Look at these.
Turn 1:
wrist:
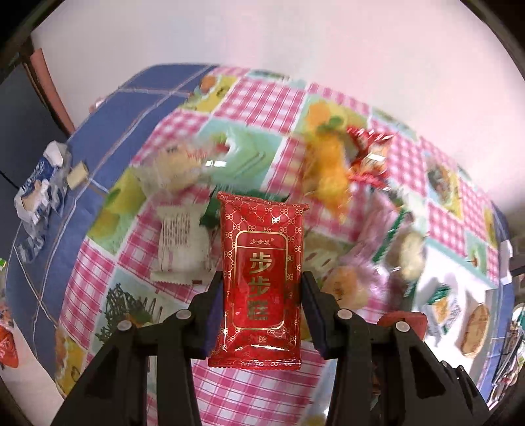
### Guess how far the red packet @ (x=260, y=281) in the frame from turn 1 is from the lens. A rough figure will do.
about 11 centimeters

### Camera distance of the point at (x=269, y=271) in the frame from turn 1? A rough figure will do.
about 12 centimeters

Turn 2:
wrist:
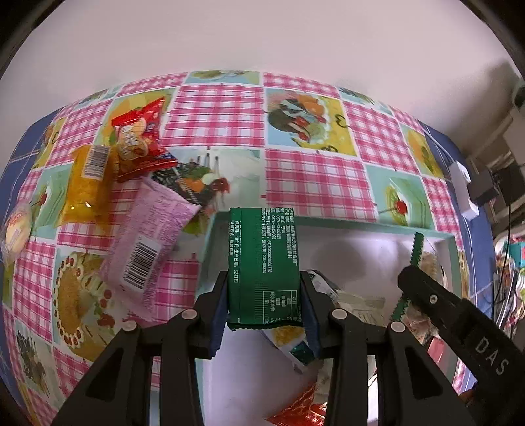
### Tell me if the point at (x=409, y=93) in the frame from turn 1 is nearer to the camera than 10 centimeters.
no

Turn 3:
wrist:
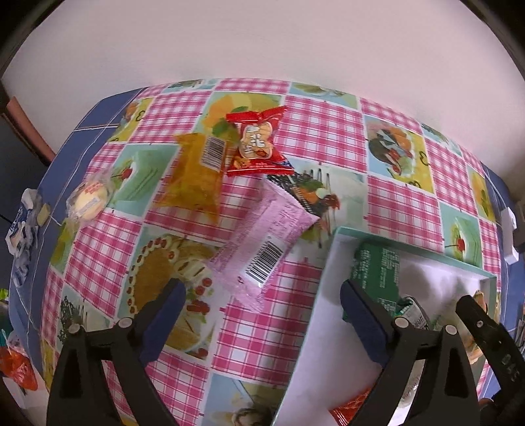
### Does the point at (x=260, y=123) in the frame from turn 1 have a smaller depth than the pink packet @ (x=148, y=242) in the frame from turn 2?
no

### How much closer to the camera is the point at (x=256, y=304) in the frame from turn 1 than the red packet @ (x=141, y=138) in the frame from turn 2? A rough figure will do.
4 centimeters

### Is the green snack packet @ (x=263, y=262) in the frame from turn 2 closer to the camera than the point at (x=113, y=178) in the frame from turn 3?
yes

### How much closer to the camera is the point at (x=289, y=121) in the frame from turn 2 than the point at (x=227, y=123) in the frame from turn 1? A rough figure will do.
4 centimeters

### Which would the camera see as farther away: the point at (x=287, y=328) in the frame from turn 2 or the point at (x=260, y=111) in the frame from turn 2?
the point at (x=260, y=111) in the frame from turn 2

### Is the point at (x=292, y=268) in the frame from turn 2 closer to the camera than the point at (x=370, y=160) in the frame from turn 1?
yes

